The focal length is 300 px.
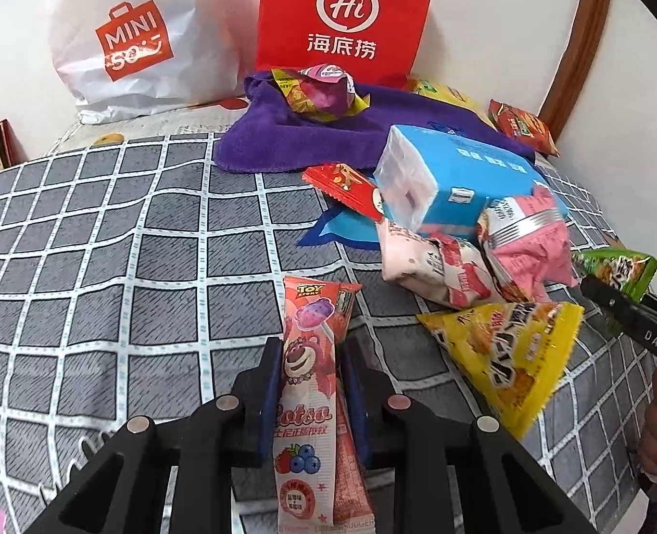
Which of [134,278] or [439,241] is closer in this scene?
[134,278]

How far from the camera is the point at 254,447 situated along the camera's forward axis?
60mm

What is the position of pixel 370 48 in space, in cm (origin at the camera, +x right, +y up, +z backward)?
(6.3, 30.4, -33.0)

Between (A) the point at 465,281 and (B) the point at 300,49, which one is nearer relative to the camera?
(A) the point at 465,281

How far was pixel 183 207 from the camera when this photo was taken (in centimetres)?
18.4

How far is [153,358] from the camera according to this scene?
0.12m

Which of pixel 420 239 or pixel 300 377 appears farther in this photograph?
pixel 420 239

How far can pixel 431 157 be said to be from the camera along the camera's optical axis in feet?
0.59

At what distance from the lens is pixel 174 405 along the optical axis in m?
0.10

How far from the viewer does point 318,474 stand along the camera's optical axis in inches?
2.93

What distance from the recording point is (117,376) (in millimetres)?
105

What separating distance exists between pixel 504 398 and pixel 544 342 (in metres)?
0.03

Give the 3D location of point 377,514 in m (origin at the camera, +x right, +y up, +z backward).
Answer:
(0.022, -0.100, -0.088)

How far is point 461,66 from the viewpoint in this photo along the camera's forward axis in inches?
17.75

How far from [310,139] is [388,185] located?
0.07m

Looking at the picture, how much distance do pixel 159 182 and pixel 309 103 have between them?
0.559 feet

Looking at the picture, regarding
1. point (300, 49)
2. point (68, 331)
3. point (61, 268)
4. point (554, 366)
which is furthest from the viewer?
point (300, 49)

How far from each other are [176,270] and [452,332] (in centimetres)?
15.3

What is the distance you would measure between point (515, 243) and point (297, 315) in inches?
5.01

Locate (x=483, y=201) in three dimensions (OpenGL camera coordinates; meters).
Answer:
(0.103, 0.043, -0.174)

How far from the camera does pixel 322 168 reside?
18.5cm

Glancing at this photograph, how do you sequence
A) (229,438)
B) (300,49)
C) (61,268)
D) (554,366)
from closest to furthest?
(229,438), (554,366), (61,268), (300,49)

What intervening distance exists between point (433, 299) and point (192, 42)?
36.7cm
